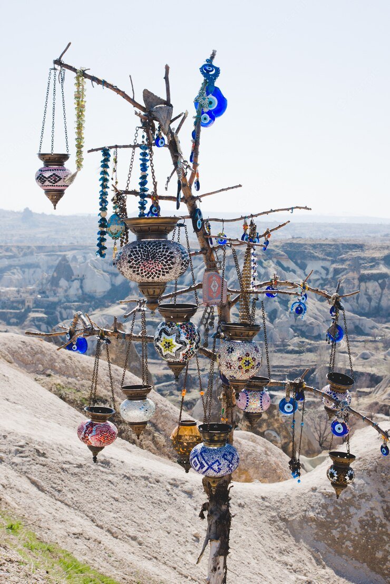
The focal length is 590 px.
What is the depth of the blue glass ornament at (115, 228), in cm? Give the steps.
Opposite edges: (115, 213), (115, 239)
Actual span ≈ 27.3 cm
Span in the image = 239 - 213 = 26 px
Distance from the camera = focal length × actual span / span in the image = 590 × 27.3 / 26 = 619.5 cm
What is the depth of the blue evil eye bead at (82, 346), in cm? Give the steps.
Opposite edges: (82, 336), (82, 354)
Actual span ≈ 20.4 cm
Span in the image = 354 - 336 = 18 px
Distance from the camera = focal length × actual span / span in the image = 590 × 20.4 / 18 = 668.7 cm
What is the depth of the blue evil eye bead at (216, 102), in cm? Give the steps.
Opposite edges: (216, 86), (216, 118)
Actual span ≈ 32.2 cm
Span in the image = 118 - 86 = 32 px
Distance from the camera = focal length × actual span / span in the image = 590 × 32.2 / 32 = 593.7 cm
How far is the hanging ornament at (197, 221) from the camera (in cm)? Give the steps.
Opposite edges: (195, 208), (199, 231)
Actual span ≈ 26.0 cm
Span in the image = √((199 - 195)² + (231 - 208)²) = 23 px
Distance from the camera = focal length × actual span / span in the image = 590 × 26.0 / 23 = 667.0 cm
